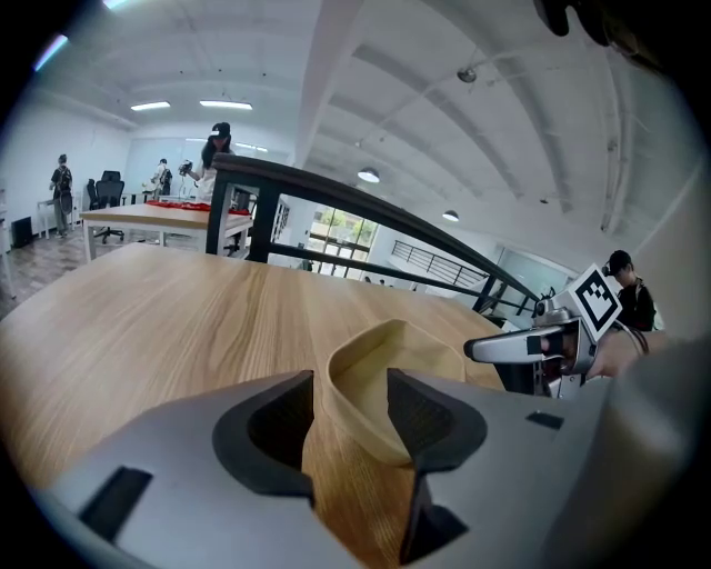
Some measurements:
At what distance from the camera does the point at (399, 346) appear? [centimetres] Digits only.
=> 23.6
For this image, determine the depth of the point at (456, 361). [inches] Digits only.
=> 6.2
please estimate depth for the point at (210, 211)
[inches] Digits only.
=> 15.1
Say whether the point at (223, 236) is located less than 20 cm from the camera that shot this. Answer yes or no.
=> no
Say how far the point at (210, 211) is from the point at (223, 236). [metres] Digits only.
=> 0.093
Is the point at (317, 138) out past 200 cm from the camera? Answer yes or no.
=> yes
